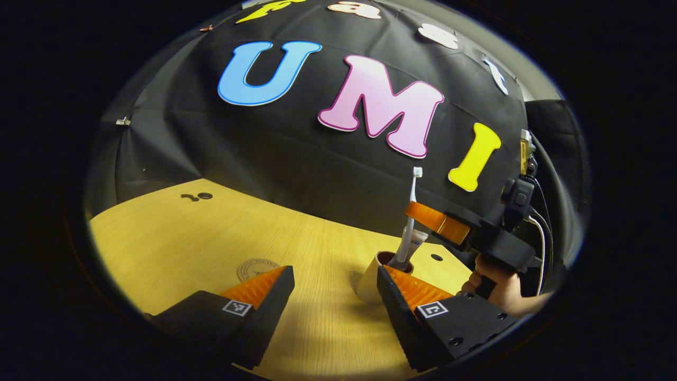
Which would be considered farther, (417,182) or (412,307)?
(417,182)

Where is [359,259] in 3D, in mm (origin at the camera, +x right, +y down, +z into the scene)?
(54, 181, 390)

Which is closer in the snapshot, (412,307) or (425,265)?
(412,307)

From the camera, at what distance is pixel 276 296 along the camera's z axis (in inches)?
3.76

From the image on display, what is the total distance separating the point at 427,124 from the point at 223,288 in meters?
0.684

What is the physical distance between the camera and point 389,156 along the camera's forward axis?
499 mm

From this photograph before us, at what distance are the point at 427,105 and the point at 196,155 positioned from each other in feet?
2.787

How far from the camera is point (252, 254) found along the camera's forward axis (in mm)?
281

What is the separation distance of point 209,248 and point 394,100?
0.635 metres

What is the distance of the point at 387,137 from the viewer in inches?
18.61

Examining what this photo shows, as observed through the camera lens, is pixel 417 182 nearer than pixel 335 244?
No

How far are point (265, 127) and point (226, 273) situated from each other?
0.451 m

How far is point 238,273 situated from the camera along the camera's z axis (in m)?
0.218

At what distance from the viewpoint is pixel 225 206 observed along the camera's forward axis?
0.418m

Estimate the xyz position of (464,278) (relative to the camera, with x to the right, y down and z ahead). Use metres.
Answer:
(0.433, 0.326, 0.392)

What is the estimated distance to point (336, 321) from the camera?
0.598 ft

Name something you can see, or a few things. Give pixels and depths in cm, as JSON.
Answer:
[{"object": "wooden desktop", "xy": [211, 233], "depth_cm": 28.4}, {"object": "toothbrush", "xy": [405, 243], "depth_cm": 22.9}, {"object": "cup", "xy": [372, 278], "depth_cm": 23.9}]

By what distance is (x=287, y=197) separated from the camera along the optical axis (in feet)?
1.862
